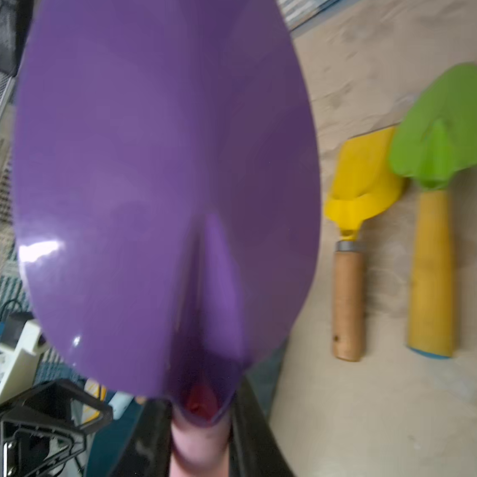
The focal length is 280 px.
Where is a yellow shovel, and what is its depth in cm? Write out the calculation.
Location: (366, 187)
Endpoints: (332, 324), (381, 129)
Size in the image = √((381 - 332)² + (324 - 129)²) = 201 px
Real size ≈ 16.8 cm
Distance from the camera = focal length × real size / size in the image = 280 × 16.8 / 201 = 23.4 cm
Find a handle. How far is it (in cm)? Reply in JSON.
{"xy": [430, 324], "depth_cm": 18.0}
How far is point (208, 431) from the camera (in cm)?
7.5
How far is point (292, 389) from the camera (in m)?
0.27
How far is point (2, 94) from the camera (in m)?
0.63
